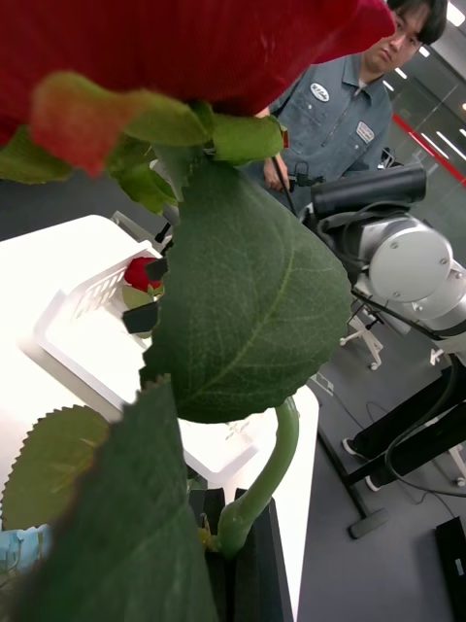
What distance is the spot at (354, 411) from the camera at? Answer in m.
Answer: 2.607 meters
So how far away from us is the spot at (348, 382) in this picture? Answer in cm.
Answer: 286.0 centimeters
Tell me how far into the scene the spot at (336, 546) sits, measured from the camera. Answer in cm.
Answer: 165.9 centimeters
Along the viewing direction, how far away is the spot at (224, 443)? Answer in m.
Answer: 0.628 meters
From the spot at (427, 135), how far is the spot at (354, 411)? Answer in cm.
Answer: 288.4 centimeters
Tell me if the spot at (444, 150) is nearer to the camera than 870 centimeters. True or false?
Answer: true
